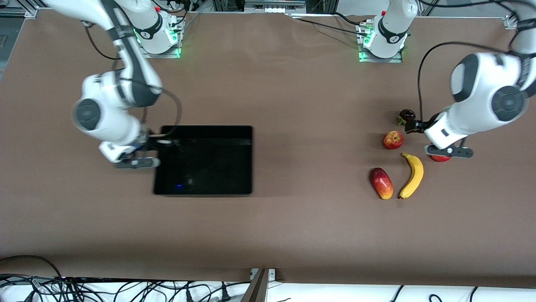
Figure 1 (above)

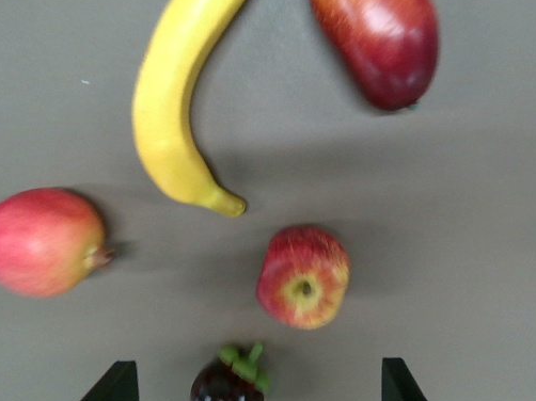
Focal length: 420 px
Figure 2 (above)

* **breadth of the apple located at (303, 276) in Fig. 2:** 2.4 inches
